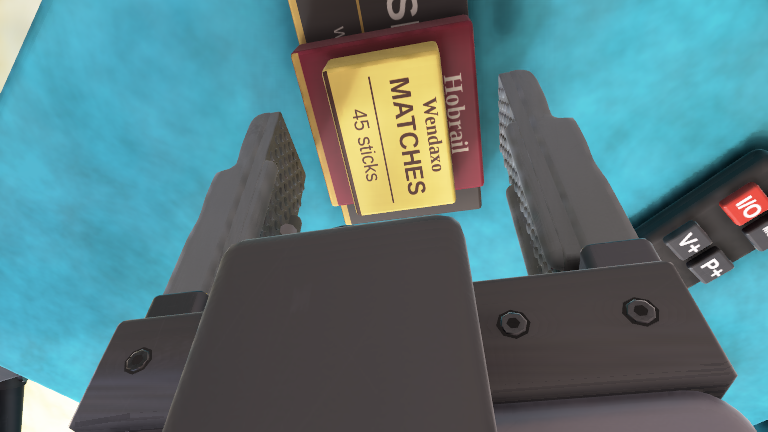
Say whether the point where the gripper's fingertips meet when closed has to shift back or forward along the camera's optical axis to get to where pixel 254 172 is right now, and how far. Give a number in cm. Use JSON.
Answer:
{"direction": "back", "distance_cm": 2.8}

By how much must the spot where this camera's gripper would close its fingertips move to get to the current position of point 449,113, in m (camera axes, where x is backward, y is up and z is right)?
(-0.004, 0.006, 0.019)

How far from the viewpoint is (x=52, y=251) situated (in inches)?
9.56

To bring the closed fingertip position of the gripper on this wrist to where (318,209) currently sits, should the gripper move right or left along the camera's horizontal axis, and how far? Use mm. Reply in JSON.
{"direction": "left", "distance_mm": 35}

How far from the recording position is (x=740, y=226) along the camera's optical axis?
0.202 metres

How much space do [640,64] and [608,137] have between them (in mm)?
31

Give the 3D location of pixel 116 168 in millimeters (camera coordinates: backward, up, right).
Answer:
(-215, 22, -125)

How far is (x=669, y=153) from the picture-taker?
0.200 metres

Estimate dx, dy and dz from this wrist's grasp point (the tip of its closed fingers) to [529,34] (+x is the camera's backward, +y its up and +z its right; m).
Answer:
(-0.021, 0.040, 0.053)

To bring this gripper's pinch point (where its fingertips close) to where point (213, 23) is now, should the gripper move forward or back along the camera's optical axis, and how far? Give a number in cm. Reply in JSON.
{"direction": "forward", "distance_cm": 2.4}

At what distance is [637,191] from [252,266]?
0.204 meters

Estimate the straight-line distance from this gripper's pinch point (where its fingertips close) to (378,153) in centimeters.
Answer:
1.1

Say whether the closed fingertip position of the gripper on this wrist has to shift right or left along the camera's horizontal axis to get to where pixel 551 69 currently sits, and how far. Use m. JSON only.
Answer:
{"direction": "right", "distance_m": 0.064}

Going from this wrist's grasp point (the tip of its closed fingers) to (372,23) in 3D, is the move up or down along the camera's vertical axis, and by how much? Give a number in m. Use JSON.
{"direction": "up", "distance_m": 0.037}

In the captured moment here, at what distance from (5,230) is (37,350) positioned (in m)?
0.092

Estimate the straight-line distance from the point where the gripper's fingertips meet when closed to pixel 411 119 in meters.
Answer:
0.011

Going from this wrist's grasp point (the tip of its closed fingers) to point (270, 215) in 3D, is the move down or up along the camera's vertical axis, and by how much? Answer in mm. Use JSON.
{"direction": "down", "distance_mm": 29}

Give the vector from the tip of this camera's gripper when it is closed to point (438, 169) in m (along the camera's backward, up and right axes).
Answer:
(0.001, -0.014, 0.015)

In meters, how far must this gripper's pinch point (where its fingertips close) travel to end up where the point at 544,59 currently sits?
0.073

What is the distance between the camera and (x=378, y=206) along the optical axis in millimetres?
163
